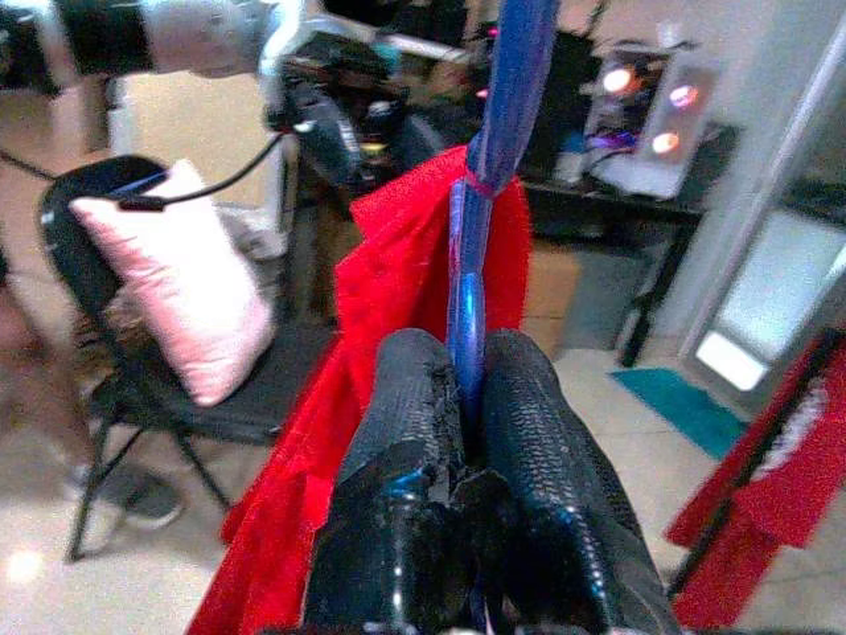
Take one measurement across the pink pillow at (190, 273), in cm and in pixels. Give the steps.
Physical span ≈ 18.8 cm
Opposite edges: (139, 306), (233, 247)
Apparent span = sqrt((233 - 139)^2 + (306 - 247)^2) = 111 px
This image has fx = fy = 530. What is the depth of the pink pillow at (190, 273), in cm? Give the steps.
Distance = focal length * physical span / apparent span = 530 * 18.8 / 111 = 89.8 cm
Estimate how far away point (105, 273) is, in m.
0.825
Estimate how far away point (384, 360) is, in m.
0.083
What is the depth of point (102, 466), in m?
0.898
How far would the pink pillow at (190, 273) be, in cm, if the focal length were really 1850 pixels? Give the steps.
Distance = focal length * physical span / apparent span = 1850 * 18.8 / 111 = 313.3 cm
